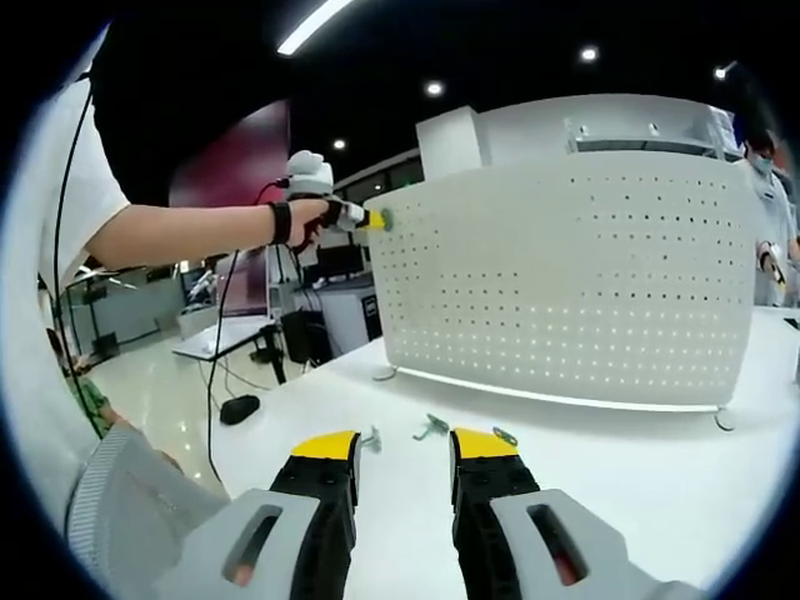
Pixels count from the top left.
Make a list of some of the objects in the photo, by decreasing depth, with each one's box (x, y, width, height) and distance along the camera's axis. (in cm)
- black computer monitor: [316, 245, 48, 33]; 312.7 cm
- white table: [172, 316, 104, 45]; 67.9 cm
- maroon panel: [170, 101, 119, 215]; 57.8 cm
- black computer mouse: [220, 395, 40, 30]; 41.1 cm
- black wristband: [269, 201, 22, 44]; 29.9 cm

